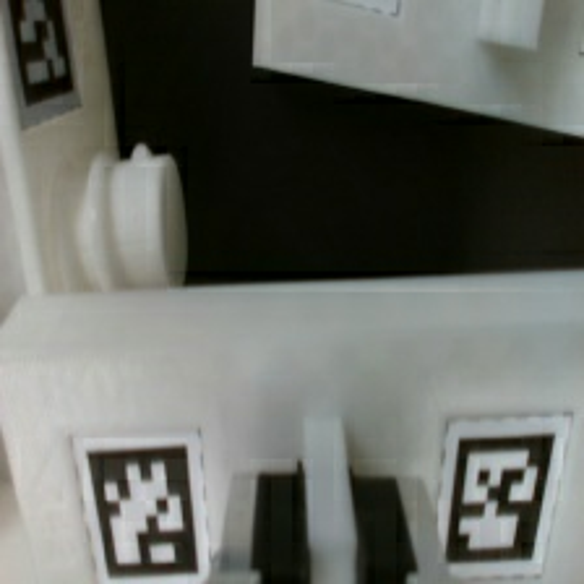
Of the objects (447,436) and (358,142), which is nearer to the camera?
(447,436)

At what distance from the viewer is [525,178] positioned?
0.129 m

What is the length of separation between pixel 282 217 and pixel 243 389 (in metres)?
0.066

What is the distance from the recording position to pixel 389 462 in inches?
2.99

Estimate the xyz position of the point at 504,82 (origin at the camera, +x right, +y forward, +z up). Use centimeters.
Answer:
(5.8, 11.6, 3.2)

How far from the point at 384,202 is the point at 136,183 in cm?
7.4

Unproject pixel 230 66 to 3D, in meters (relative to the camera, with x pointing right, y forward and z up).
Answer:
(-0.020, 0.125, 0.038)

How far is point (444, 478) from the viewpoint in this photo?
77 mm

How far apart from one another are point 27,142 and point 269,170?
6.5cm

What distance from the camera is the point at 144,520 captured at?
3.08 inches

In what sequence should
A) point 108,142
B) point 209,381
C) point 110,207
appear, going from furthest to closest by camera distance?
point 108,142 → point 110,207 → point 209,381

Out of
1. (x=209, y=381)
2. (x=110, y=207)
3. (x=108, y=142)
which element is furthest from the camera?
(x=108, y=142)

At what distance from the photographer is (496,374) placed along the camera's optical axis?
0.234 feet

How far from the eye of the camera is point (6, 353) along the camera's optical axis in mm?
70

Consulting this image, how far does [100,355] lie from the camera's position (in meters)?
0.069

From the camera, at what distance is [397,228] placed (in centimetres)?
13.3

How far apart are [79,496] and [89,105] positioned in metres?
0.065

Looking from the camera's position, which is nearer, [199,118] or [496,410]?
[496,410]

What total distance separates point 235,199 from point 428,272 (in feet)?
0.212

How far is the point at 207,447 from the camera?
0.244ft

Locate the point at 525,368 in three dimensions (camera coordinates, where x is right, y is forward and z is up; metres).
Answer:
(0.039, 0.071, -0.008)

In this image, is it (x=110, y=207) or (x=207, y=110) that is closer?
(x=110, y=207)

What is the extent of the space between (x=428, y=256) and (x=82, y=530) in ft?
0.348
